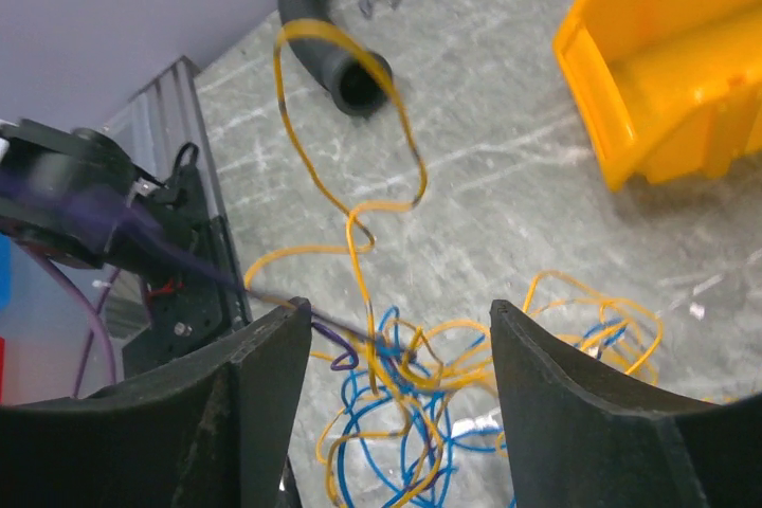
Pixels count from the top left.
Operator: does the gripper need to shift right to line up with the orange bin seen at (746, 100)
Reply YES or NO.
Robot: YES
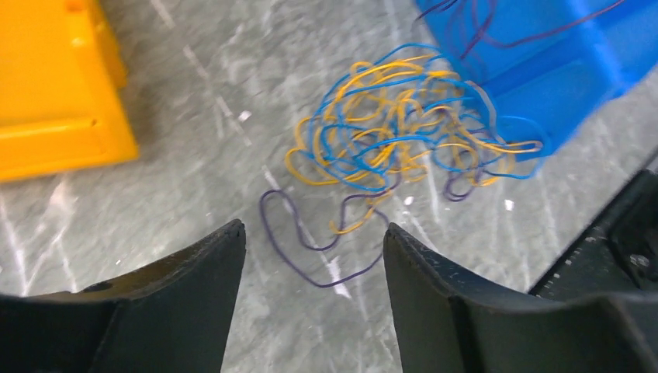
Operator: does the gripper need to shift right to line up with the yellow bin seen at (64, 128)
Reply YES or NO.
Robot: NO
